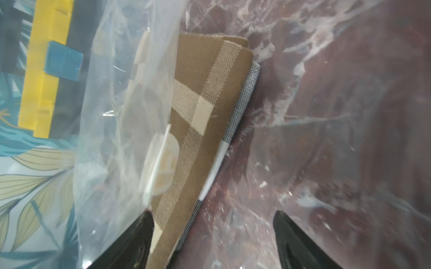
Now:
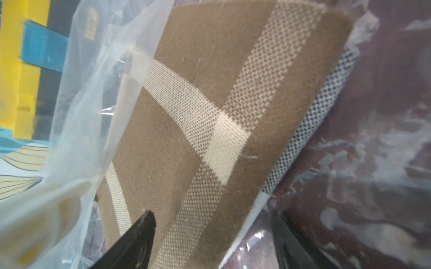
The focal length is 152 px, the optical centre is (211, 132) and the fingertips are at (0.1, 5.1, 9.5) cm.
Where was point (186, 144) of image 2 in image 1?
[180, 119]
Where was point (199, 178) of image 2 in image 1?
[188, 136]
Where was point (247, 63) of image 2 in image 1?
[212, 70]
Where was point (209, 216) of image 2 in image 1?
[195, 155]
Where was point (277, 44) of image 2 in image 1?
[224, 61]
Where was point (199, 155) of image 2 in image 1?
[188, 123]
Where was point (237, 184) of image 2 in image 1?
[209, 132]
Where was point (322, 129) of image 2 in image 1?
[252, 104]
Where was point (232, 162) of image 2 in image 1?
[206, 121]
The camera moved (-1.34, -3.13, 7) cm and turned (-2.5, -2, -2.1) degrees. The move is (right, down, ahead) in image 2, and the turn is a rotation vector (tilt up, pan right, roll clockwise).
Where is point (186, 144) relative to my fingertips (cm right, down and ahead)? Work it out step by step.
Match in image 1: (180, 119)
Lens distortion: small, but non-square pixels can throw off triangulation
Estimated depth ≈ 11.1 cm
Right of the camera = (x - centre x) * depth / focal length = (186 - 211) * 11.1 / 152 = -1.8 cm
Down from the camera = (y - centre y) * depth / focal length = (144 - 132) * 11.1 / 152 = 0.9 cm
Offset = (right, down, depth) - fingertips = (-1.8, 0.9, 11.1) - (0.1, 5.1, 9.5) = (-1.9, -4.2, 1.6) cm
Would closing now pinch that exact spot? no
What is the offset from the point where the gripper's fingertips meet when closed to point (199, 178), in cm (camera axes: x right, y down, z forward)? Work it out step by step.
Match in image 1: (188, 136)
Lens distortion: small
Without the rotation = (188, 136) rotated by (2.5, 2, 2.1) degrees = (193, 129)
Disparity in y = 129 - 178 = -49 px
Pixels from centre = 129 - 132 = -3 px
Depth = (focal length * move down - pixels from centre * move ahead) / disparity = (152 * (-3.13) - (-3) * 7) / (-49) = (-475.76 - (-21)) / (-49) = -454.76 / (-49) = 9.3 cm
Right of the camera = (x - centre x) * depth / focal length = (199 - 211) * 9.3 / 152 = -0.7 cm
Down from the camera = (y - centre y) * depth / focal length = (178 - 132) * 9.3 / 152 = 2.8 cm
Offset = (right, down, depth) - fingertips = (-0.7, 2.8, 9.3) - (0.1, 5.1, 9.5) = (-0.8, -2.3, -0.2) cm
Would closing now pinch that exact spot? no
